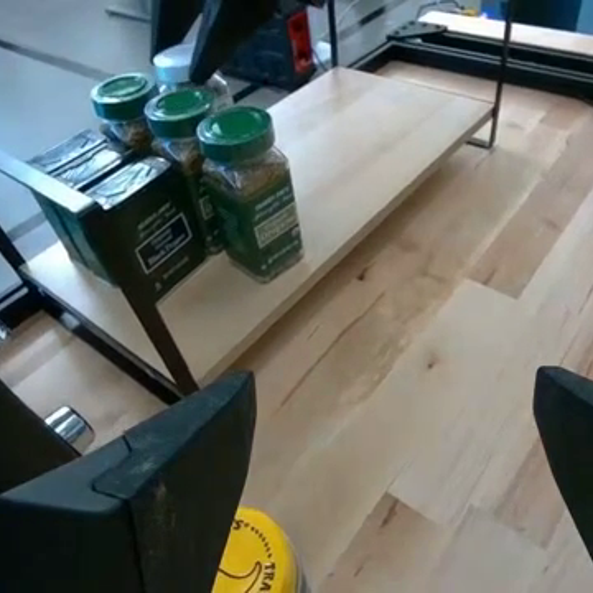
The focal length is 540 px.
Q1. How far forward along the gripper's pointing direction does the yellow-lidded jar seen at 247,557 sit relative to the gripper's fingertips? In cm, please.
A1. 4.9 centimeters.

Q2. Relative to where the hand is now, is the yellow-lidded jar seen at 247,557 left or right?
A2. Left.

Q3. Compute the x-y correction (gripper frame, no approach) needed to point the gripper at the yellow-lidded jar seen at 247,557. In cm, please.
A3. Left 4.3 centimeters, then down 9.5 centimeters.

